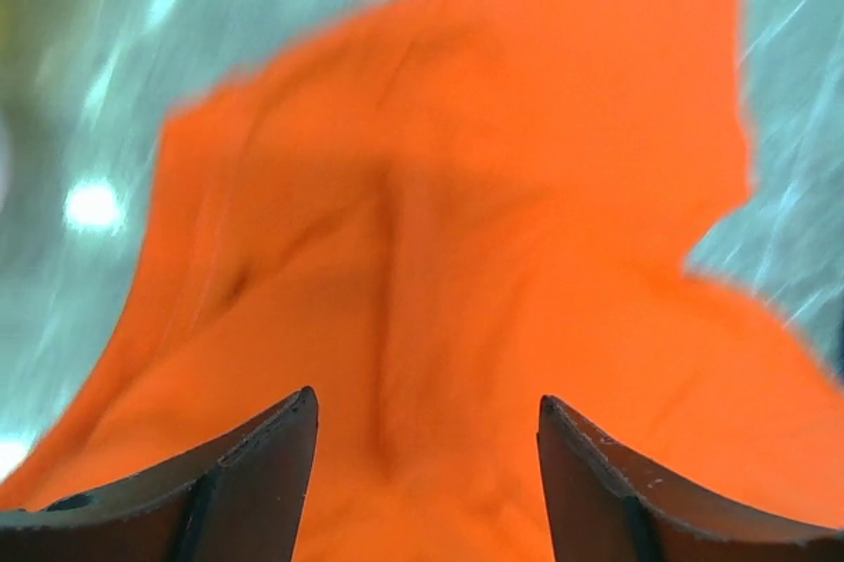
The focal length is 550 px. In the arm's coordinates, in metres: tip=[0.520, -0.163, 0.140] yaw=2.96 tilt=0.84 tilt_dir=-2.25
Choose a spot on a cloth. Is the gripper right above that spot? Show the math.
Cloth: pixel (432, 221)
Where the gripper would land: (315, 339)
Offset right in the image ≈ 0.057 m
Offset up in the image ≈ 0.055 m
Image right, in the arm's axes = (cos(yaw), sin(yaw)) = (cos(2.96), sin(2.96)) = (-0.984, 0.181)
Image up, in the arm's axes = (-sin(yaw), cos(yaw)) = (-0.181, -0.984)
Move = offset right × image right + offset up × image up = 0.057 × (-0.984, 0.181) + 0.055 × (-0.181, -0.984) = (-0.066, -0.044) m
Target = tip + move = (0.520, -0.163) + (-0.066, -0.044) = (0.454, -0.207) m
Distance to move = √((-0.066)² + (-0.044)²) = 0.079 m
Lined up (within 0.02 m)? 0.079 ≥ 0.02, so no
